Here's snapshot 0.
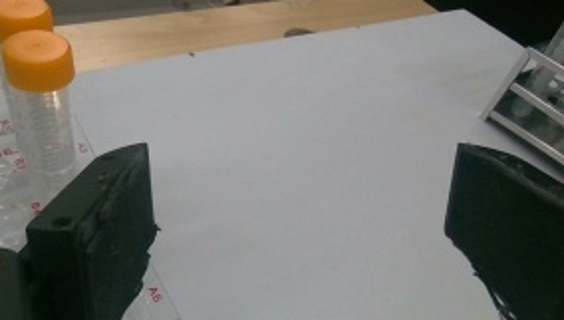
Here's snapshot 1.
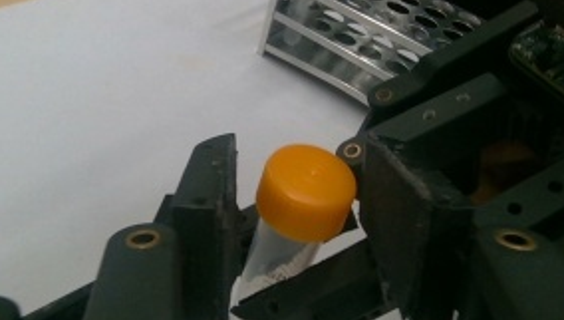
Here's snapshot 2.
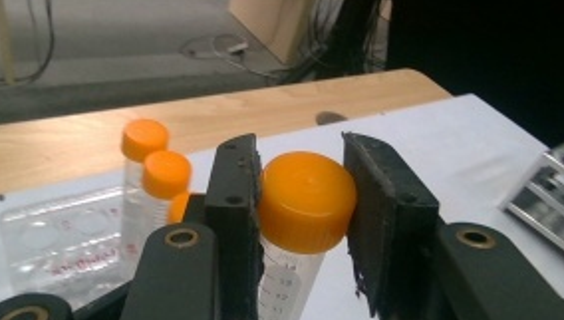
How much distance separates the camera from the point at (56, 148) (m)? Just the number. 0.359
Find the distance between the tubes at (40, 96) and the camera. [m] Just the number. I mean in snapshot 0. 0.136
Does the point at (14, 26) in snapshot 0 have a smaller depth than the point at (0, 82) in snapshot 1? Yes.
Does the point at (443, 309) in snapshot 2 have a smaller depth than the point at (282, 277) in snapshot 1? Yes.
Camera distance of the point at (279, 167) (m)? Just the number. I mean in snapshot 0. 0.294
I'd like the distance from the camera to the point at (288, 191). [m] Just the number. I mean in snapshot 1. 0.091
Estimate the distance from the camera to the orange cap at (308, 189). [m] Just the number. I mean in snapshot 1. 0.092
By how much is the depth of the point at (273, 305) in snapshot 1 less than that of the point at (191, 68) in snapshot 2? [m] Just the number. 1.686
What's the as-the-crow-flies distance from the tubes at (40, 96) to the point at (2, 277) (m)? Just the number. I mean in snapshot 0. 0.095
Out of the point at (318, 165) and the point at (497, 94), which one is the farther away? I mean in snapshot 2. point at (497, 94)
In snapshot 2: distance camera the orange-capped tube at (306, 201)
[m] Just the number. 0.088
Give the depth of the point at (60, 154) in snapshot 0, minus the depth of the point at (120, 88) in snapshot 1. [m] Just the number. -0.137
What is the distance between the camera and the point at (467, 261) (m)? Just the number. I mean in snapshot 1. 0.074
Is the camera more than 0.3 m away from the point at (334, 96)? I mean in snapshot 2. Yes.
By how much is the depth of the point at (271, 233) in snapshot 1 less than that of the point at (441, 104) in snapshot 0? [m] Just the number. 0.302
